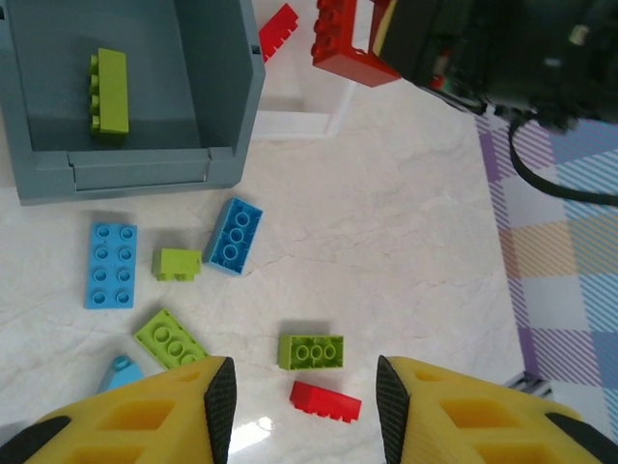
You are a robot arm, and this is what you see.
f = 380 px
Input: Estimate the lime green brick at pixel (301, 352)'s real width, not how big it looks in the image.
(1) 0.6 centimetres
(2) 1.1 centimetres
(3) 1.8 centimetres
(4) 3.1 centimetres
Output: 4
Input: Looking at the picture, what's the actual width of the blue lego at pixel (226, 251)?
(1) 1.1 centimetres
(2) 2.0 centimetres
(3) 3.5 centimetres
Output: 3
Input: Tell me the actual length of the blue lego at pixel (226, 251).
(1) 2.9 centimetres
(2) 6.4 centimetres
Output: 2
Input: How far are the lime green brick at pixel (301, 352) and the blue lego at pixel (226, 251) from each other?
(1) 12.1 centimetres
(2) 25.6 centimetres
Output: 1
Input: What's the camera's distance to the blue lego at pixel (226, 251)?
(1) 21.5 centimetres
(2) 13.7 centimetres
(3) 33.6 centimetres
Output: 3
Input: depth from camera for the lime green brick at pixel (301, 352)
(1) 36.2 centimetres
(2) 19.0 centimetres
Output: 1
